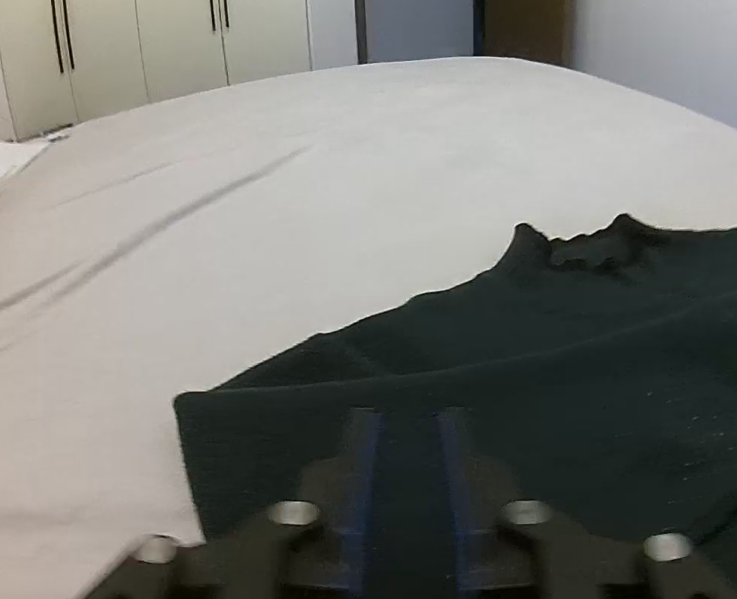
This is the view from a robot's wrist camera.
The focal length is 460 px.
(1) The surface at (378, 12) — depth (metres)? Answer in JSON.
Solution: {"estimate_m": 2.829}
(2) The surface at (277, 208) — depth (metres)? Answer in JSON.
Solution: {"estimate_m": 0.480}
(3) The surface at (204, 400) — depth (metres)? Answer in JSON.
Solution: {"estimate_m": 0.238}
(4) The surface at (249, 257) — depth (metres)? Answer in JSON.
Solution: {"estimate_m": 0.402}
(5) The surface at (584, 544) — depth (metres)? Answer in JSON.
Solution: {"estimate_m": 0.068}
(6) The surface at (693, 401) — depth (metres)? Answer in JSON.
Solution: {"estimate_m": 0.214}
